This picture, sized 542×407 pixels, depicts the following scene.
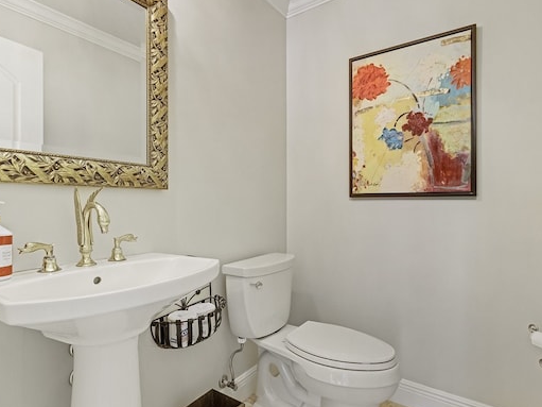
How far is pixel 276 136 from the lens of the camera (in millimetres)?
2068

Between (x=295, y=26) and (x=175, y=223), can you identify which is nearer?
(x=175, y=223)

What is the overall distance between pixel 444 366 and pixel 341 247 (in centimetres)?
76

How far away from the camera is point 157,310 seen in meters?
0.89

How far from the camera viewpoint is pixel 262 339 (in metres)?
1.64

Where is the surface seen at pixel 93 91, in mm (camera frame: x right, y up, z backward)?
(-639, 401, -1147)

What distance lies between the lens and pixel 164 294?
82 cm

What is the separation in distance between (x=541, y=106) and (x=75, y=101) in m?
1.86

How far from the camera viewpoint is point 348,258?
6.40 feet

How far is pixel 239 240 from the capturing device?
5.77 ft

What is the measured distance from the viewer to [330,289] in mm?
2013

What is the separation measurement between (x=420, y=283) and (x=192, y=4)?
1.76m

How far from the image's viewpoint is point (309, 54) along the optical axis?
2.08 m

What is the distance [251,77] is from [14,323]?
1605mm

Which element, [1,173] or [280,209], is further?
[280,209]

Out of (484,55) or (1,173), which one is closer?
(1,173)

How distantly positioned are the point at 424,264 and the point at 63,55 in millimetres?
1812

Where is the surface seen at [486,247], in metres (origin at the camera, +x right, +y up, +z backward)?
(0.99, -0.20, -1.58)

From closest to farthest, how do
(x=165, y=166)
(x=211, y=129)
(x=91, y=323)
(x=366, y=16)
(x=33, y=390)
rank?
(x=91, y=323), (x=33, y=390), (x=165, y=166), (x=211, y=129), (x=366, y=16)

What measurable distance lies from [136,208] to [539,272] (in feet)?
5.60

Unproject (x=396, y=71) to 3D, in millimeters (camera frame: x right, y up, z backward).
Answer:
(666, 706, -1782)

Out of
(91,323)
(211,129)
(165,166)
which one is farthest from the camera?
(211,129)

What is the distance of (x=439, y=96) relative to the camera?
166cm
